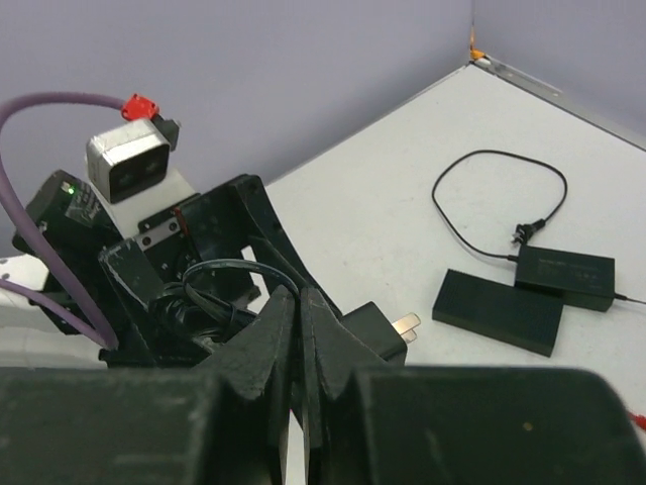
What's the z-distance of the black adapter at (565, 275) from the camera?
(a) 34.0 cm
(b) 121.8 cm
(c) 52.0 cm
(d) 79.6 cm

c

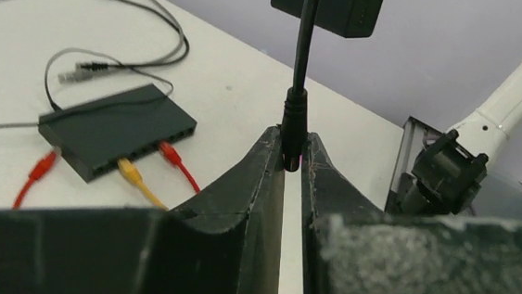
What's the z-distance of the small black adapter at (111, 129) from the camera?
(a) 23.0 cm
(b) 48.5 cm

b

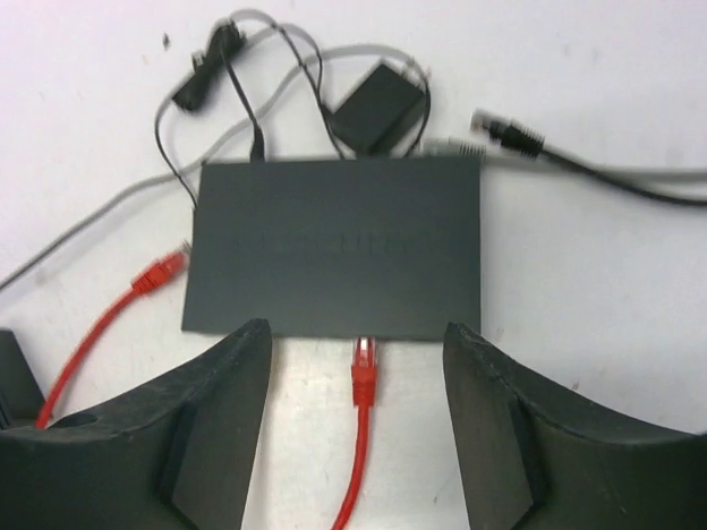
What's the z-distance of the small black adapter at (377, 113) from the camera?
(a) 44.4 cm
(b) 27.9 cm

b

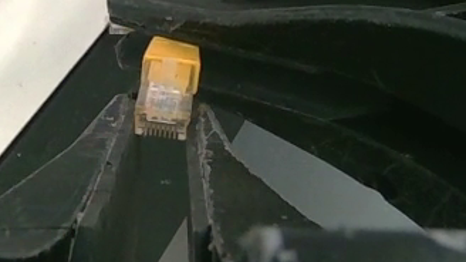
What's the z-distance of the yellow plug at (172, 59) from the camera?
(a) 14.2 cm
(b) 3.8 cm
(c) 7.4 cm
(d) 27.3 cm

a

